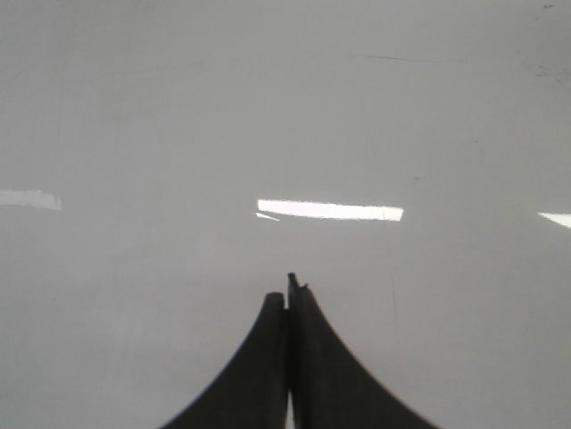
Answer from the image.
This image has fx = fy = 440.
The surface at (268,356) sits 8.2cm from the camera.
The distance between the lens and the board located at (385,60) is 35.2cm.
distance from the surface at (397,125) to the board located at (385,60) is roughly 5.4cm
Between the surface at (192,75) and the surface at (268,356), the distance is 31.9cm.
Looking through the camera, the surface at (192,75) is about 36.1cm away.
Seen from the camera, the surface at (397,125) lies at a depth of 34.8cm.
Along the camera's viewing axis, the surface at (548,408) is 31.8cm out.
